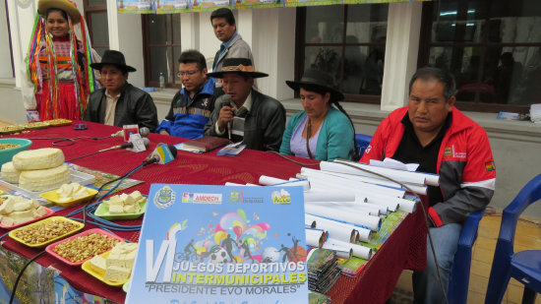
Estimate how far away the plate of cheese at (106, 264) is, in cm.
81.1
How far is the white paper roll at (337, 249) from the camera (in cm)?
89.7
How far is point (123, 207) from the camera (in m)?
1.139
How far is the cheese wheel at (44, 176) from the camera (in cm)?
131.8
